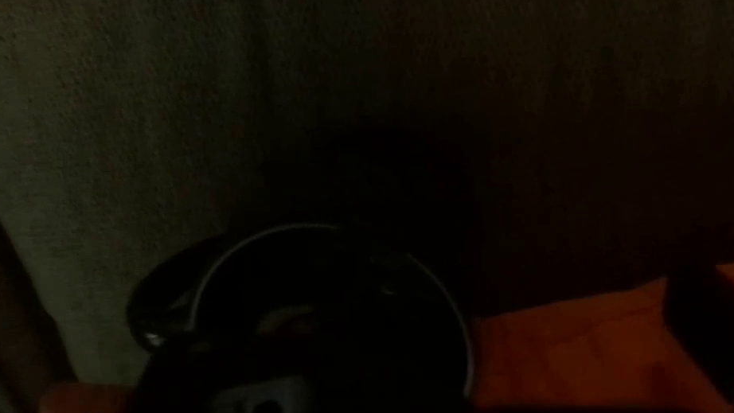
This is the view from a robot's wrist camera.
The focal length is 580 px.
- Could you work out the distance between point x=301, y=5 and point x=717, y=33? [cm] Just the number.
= 15
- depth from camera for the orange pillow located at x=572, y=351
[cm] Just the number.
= 20
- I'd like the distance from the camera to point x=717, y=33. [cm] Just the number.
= 20
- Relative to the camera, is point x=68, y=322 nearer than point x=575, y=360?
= No.
